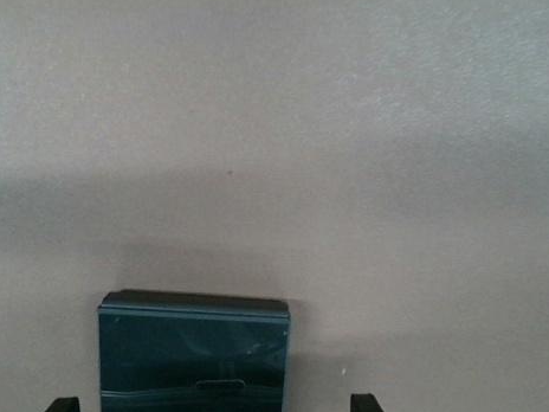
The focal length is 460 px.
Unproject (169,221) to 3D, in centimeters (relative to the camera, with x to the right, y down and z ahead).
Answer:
(-4.0, 0.6, 17.2)

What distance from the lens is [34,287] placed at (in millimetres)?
174

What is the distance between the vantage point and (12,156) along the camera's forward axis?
166mm

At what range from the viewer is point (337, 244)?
0.571 ft

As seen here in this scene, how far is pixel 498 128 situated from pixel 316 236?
0.245ft

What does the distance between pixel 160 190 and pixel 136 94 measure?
0.116 ft

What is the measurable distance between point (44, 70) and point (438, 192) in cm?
14.9

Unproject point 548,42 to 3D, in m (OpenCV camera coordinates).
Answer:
(0.093, -0.056, 0.165)

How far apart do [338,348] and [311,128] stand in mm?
86

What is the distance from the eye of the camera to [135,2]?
0.16 meters

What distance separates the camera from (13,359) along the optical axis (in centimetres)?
17.9

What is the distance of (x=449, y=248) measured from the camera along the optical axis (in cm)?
17.5

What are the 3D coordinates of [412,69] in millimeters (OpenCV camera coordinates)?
(48, -47, 165)

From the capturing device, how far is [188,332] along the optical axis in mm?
160

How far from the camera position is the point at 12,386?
0.18m

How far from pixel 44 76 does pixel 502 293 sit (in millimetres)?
188

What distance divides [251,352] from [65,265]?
0.262 feet

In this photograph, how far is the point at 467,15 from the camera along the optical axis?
16.3cm
